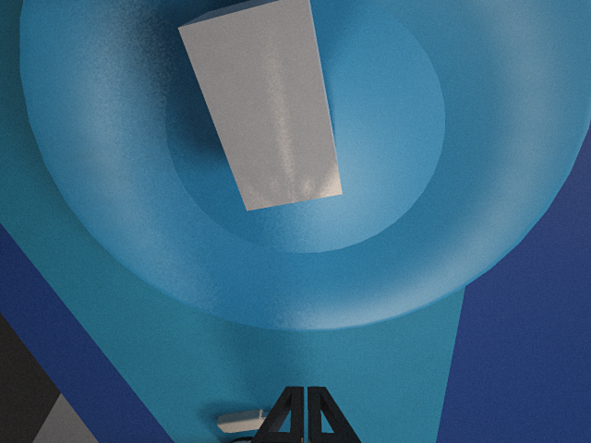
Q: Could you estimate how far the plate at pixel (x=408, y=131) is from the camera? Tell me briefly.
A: Somewhere near 0.146 m.
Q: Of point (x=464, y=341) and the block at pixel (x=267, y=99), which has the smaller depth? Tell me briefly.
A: The block at pixel (x=267, y=99) is closer.
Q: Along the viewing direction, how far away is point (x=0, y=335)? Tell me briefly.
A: Depth: 0.656 m.
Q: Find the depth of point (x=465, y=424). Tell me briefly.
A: Depth: 0.301 m.
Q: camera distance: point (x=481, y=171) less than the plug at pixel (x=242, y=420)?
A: Yes
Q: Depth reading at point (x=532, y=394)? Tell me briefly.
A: It's 0.270 m away.
